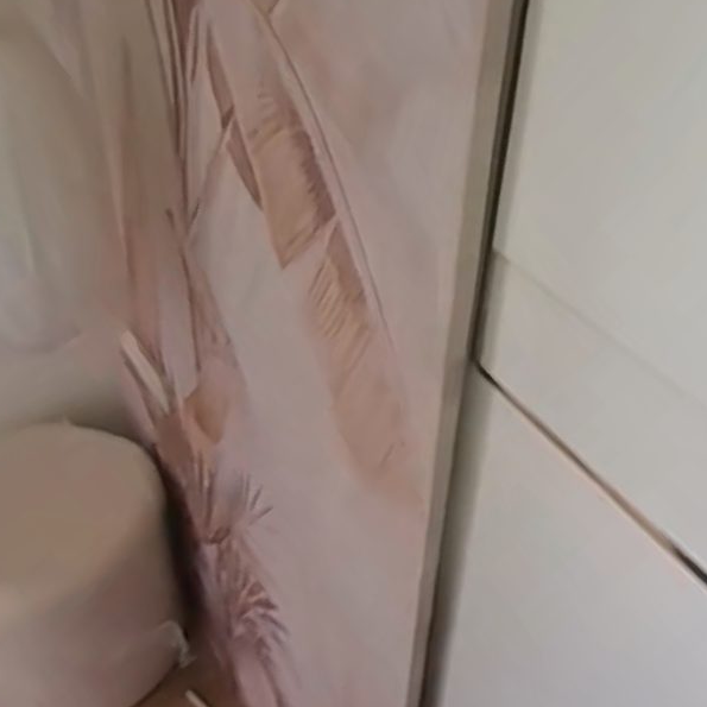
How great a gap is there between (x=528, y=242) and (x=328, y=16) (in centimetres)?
22.9

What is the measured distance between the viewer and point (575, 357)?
1.941 ft

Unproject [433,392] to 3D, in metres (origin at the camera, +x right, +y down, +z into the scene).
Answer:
(0.064, 0.032, 0.680)

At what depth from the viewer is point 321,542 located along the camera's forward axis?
1063mm

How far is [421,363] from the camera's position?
2.227 feet

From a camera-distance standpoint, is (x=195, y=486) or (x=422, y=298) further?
(x=195, y=486)

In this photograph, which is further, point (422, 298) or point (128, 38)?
point (128, 38)

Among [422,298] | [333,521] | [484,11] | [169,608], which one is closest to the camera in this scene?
[484,11]

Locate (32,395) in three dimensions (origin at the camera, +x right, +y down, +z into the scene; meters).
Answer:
(-0.615, 0.081, 1.645)

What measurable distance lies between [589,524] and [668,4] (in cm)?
47.5

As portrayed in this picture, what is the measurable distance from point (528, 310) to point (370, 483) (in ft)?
0.988

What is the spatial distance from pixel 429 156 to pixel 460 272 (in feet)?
0.279

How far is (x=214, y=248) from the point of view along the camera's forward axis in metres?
1.048

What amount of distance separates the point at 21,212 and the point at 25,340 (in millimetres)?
179

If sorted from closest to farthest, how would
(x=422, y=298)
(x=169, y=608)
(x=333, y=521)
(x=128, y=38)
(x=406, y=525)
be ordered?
(x=422, y=298)
(x=406, y=525)
(x=333, y=521)
(x=128, y=38)
(x=169, y=608)

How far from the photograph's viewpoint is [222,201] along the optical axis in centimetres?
96.9

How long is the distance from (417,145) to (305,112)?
155 millimetres

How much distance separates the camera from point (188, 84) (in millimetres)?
979

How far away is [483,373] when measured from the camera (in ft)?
2.212

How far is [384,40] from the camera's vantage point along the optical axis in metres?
0.595

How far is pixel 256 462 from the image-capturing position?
45.93 inches

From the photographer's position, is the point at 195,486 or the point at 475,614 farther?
the point at 195,486

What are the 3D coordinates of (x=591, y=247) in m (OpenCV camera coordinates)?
(0.159, -0.071, 0.566)
